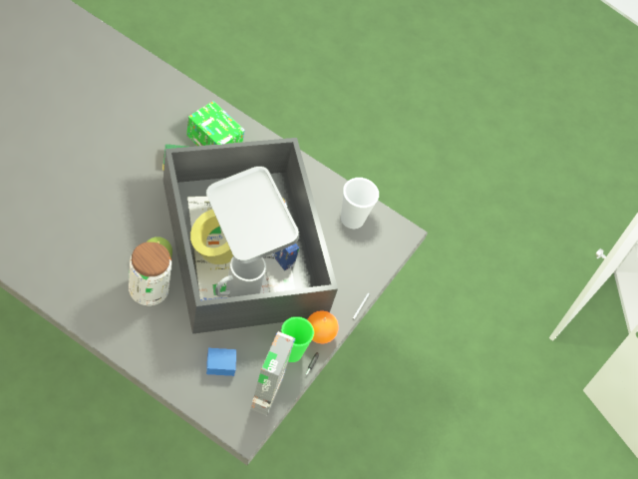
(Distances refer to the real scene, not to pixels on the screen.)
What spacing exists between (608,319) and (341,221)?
109.7 cm

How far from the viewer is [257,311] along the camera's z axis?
2.361 metres

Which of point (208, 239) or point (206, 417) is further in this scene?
point (208, 239)

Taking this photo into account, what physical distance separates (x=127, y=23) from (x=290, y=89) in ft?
1.873

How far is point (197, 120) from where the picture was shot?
2.596 metres

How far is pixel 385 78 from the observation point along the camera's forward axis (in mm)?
3668

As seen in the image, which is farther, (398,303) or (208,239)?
(398,303)

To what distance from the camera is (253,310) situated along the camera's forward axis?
7.719 feet

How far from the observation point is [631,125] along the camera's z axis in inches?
146.91

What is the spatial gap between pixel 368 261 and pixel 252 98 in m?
1.147

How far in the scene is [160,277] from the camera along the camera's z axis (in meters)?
2.310

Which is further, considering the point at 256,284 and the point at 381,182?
the point at 381,182

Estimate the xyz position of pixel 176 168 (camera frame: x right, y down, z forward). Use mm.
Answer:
(-320, -160, 2530)

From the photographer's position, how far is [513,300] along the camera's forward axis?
3280 mm

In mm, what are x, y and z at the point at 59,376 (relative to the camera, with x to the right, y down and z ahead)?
(-675, 356, 2925)

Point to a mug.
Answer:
(244, 272)

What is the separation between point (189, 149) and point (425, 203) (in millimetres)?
1116

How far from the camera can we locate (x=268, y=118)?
137.81 inches
